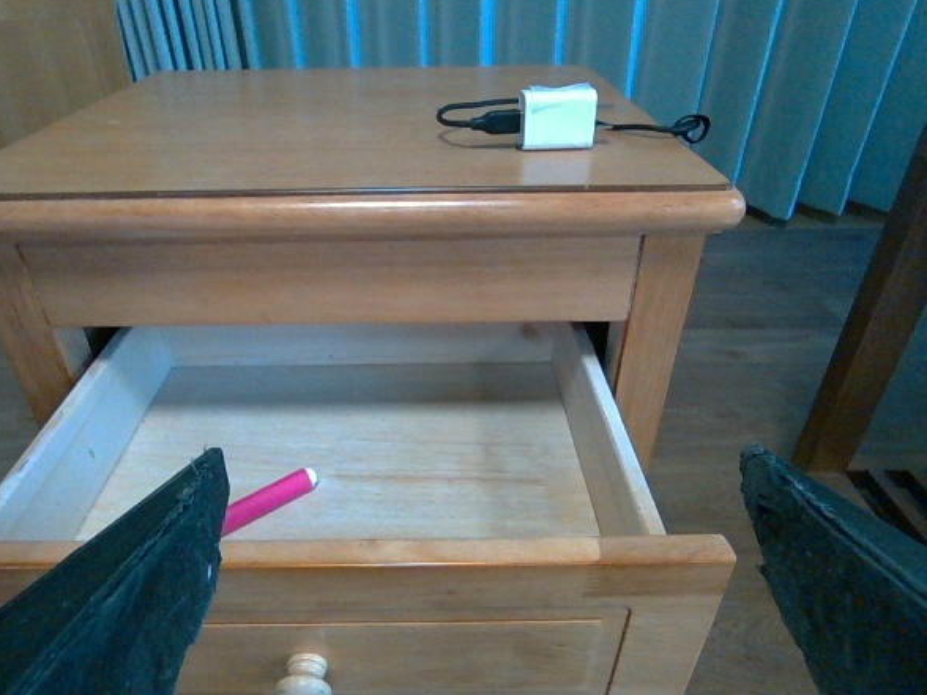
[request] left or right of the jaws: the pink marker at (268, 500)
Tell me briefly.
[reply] For the pink marker at (268, 500), it's left.
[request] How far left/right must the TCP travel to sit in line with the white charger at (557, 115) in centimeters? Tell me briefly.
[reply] 7.7 cm to the right, more or less.
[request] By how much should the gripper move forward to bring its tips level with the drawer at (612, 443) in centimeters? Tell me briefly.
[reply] Close to 20.7 cm.
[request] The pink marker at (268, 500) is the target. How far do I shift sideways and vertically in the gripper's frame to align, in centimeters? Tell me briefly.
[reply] Go 10.8 cm to the left and 23.0 cm down.
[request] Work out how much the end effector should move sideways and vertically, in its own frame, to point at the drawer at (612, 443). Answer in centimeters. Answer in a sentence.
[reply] It's 10.2 cm to the right and 17.4 cm down in the gripper's frame.
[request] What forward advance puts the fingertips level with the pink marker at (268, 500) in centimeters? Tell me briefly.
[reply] 21.6 cm more.
